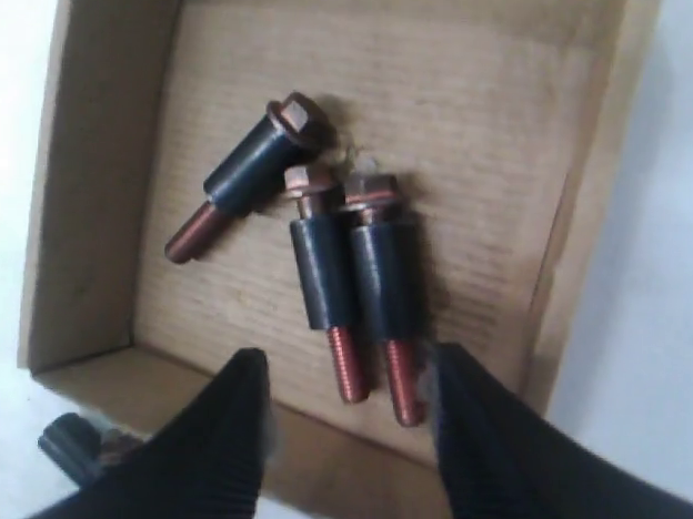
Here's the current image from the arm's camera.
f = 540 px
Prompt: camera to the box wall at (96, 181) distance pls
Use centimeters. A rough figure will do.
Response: approximately 18 cm

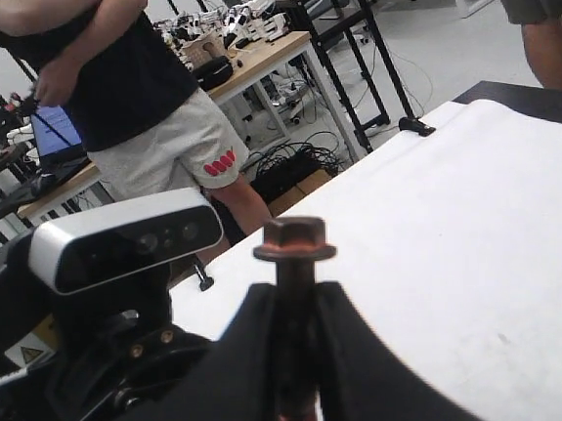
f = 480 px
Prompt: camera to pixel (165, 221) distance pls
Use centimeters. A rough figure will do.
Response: approximately 20 cm

